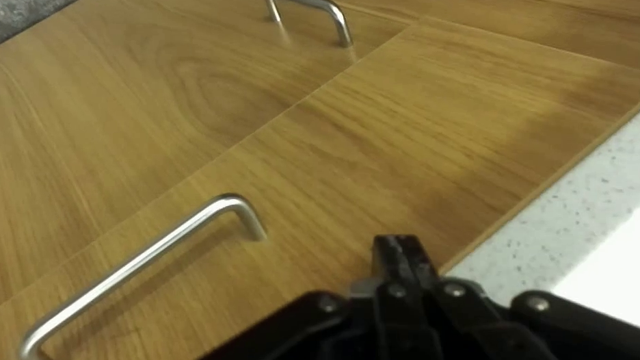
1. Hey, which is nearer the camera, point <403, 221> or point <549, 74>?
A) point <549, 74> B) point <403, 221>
B
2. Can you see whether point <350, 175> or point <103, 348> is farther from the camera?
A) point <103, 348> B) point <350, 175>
B
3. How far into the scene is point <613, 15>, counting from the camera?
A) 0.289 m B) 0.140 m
A
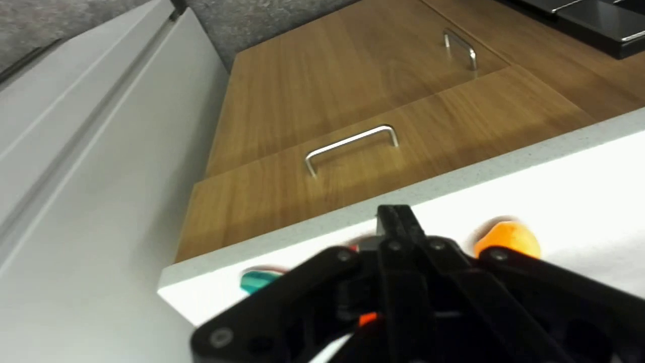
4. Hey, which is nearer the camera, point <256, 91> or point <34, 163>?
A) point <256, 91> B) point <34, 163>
B
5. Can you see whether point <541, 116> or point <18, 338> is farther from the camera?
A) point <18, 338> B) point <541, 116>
B
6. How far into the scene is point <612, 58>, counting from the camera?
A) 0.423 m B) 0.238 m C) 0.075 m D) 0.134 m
A
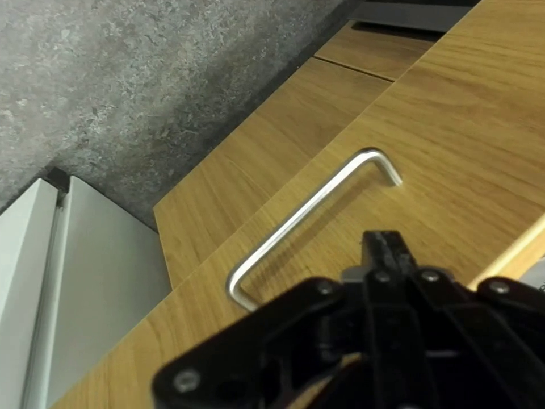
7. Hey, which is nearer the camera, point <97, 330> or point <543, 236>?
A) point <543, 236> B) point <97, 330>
A
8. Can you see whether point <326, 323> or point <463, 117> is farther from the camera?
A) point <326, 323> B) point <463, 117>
B
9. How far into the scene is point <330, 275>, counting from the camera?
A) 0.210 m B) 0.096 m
A
